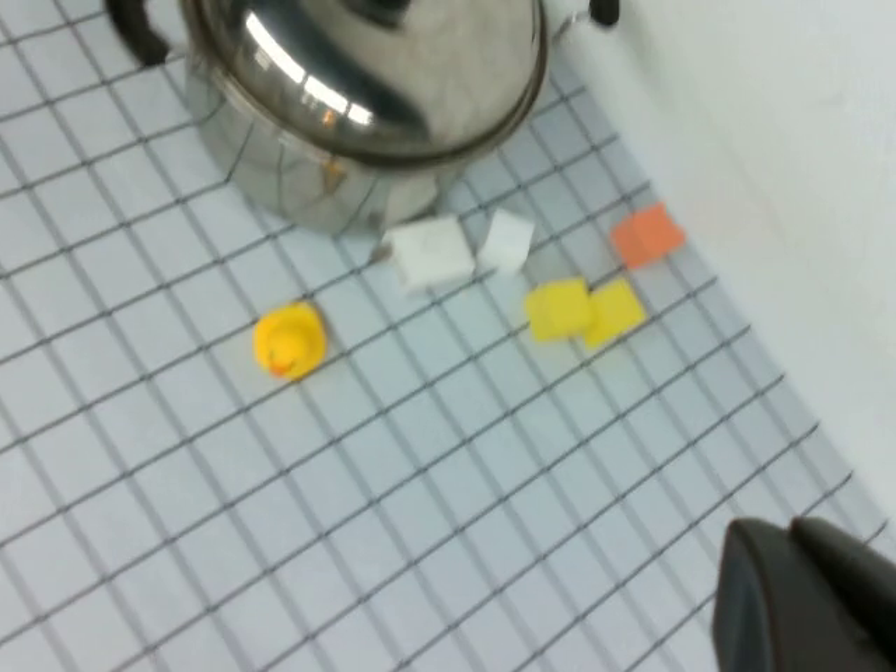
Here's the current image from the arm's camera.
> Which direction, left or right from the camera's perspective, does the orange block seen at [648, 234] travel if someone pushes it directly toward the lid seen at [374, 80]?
Left
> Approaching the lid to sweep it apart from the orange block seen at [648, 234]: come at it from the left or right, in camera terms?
Right
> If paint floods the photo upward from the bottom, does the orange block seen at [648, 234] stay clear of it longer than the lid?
No
